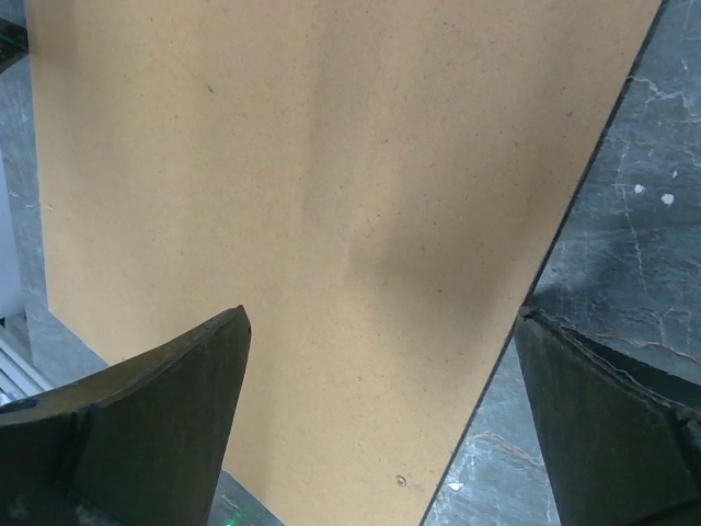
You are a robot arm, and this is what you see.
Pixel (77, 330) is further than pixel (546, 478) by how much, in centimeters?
20
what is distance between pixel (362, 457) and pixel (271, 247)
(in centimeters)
10
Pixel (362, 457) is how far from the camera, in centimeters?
21
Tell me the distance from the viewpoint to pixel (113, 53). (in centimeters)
24
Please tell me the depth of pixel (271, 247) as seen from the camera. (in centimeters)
21
